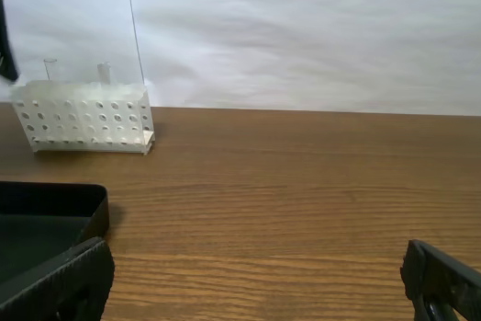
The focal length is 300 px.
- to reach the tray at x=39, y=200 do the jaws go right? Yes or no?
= No
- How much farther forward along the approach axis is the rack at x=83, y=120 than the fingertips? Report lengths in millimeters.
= 345
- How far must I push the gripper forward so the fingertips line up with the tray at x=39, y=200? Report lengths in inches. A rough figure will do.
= 8
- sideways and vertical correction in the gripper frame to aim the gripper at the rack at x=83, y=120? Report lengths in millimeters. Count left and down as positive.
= +265, +79
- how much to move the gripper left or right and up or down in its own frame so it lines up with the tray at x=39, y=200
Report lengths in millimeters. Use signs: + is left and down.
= +247, +120
